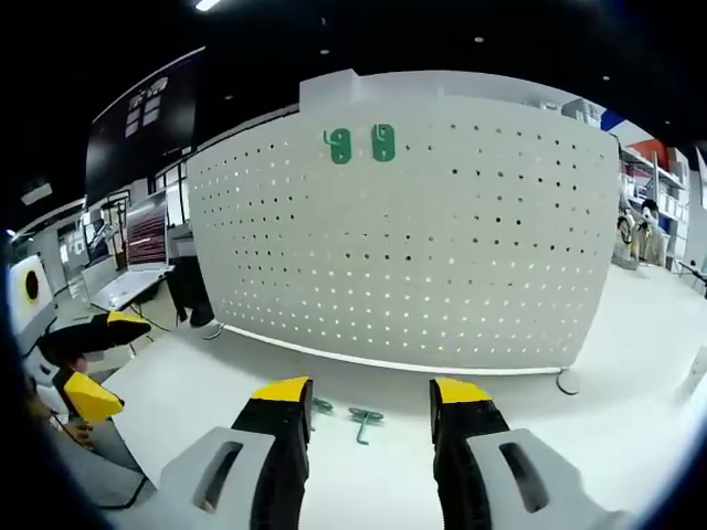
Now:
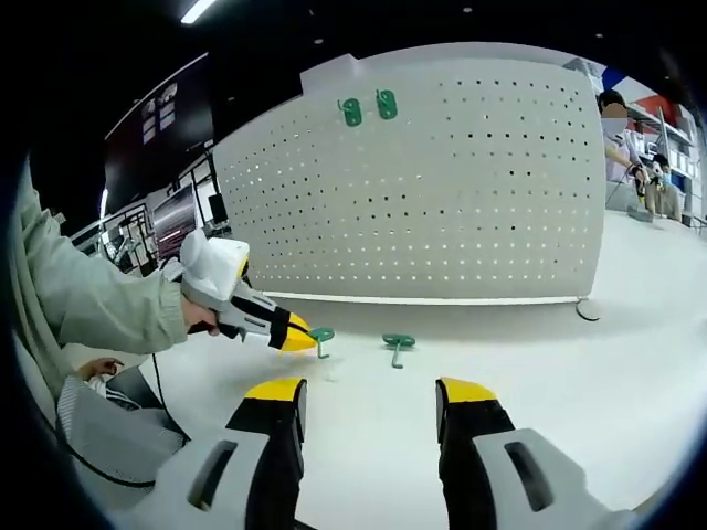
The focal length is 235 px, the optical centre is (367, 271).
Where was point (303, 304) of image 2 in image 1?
[265, 347]
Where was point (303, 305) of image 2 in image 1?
[264, 349]
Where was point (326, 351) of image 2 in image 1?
hidden
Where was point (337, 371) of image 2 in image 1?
hidden
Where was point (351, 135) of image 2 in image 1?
[336, 174]
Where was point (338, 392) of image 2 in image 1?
hidden
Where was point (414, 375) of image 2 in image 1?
[379, 456]
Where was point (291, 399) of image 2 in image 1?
on the gripper
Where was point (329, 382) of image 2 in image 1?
hidden
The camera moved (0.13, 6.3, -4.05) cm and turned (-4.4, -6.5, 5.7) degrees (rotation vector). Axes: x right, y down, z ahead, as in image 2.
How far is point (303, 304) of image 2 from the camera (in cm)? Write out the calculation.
In image 1: (265, 347)
Lens distortion: too large to triangulate
Depth: about 45.6 cm
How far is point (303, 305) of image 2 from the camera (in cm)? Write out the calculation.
In image 1: (264, 349)
Lens distortion: too large to triangulate
Depth: about 45.2 cm
